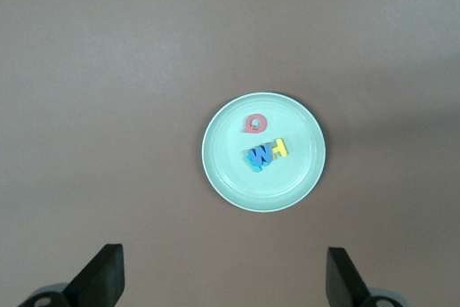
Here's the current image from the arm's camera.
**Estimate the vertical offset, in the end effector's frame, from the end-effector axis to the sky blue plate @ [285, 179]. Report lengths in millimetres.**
It's 50 millimetres down in the gripper's frame.

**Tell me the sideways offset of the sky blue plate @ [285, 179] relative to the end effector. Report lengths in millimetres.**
Roughly 73 millimetres to the right.

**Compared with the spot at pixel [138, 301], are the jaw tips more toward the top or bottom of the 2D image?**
The jaw tips are closer to the top edge than the spot at pixel [138, 301].

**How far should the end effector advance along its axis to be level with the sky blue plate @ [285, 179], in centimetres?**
Estimated 41.8 centimetres.

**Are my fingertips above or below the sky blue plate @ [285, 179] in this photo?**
In the photo, the fingertips are below the sky blue plate @ [285, 179].

